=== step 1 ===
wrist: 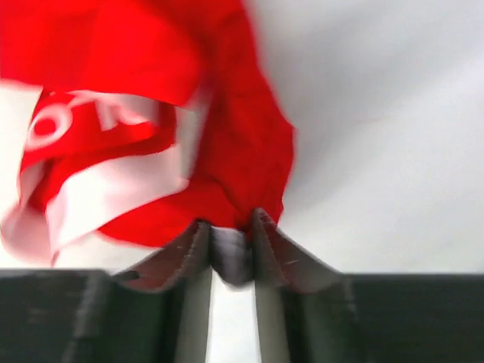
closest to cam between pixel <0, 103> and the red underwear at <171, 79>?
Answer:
The red underwear at <171, 79>
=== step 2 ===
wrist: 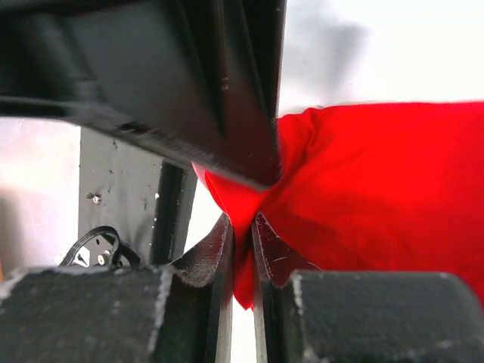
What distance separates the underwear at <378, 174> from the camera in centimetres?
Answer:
About 12.4 centimetres
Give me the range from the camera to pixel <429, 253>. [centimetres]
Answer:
About 11.4 centimetres
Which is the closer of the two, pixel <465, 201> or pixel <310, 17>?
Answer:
Pixel <465, 201>
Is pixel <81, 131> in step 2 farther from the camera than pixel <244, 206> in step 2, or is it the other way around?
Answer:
Pixel <81, 131> in step 2
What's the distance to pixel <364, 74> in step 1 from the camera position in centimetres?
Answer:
About 19.8 centimetres
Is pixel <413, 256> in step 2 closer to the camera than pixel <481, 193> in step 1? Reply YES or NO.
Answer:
YES
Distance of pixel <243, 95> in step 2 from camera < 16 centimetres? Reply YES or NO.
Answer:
YES
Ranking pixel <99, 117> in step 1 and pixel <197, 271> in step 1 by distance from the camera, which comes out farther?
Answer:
Pixel <99, 117> in step 1
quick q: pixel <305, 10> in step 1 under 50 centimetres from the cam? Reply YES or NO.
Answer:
YES
